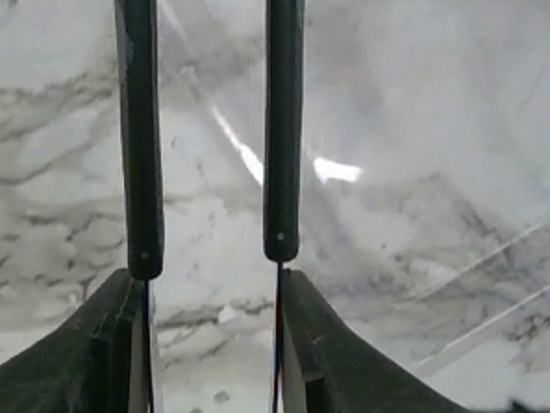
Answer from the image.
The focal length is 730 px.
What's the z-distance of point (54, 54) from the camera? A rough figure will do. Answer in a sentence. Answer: I'd say 9 inches.
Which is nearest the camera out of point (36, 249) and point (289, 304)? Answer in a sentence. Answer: That would be point (289, 304).
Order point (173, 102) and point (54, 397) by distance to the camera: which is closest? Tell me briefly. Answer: Going with point (54, 397).
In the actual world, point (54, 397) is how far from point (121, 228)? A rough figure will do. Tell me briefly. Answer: Best guess: 7 inches.
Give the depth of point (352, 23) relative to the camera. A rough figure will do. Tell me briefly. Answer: 9 inches.
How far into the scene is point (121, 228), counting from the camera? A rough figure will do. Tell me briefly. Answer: 10 inches, roughly.
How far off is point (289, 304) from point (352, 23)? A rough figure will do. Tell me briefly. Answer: Just about 5 inches.
